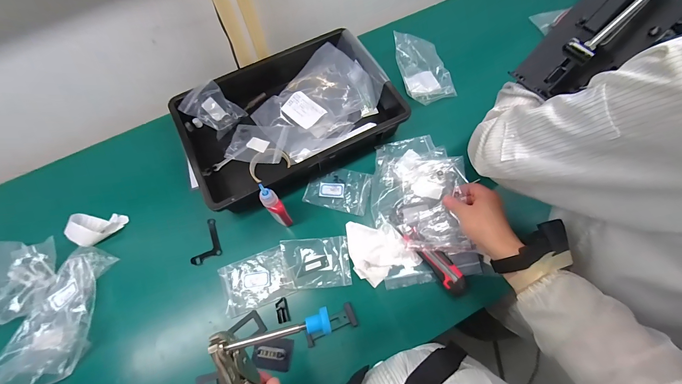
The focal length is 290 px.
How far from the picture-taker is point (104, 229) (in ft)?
1.898

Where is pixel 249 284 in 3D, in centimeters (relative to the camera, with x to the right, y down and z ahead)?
(-17.0, 17.3, 53.9)

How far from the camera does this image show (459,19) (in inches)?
39.47

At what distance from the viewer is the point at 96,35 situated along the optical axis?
72.6 cm

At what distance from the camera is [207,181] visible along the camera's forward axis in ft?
1.978

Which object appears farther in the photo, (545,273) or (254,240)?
(254,240)

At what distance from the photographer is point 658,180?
274mm

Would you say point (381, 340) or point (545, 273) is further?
point (381, 340)

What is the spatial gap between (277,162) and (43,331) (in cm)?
50.6

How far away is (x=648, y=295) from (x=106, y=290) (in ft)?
2.835

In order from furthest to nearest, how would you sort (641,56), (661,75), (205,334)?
(205,334) > (641,56) > (661,75)

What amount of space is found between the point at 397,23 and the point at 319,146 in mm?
754

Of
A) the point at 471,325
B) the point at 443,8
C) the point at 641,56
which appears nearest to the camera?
the point at 641,56

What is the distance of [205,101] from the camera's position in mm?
621

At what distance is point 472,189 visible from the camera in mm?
524

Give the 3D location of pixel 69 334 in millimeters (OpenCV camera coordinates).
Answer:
(-482, 253, 511)

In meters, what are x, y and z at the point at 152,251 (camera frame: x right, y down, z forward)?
(-0.376, 0.119, 0.575)

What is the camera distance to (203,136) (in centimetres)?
65.8

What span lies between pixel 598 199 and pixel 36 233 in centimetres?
95.9

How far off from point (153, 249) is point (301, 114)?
408 mm

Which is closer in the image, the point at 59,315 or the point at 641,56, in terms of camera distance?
the point at 641,56

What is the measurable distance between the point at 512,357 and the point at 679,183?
100.9cm

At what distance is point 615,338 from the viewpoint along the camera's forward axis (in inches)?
13.09
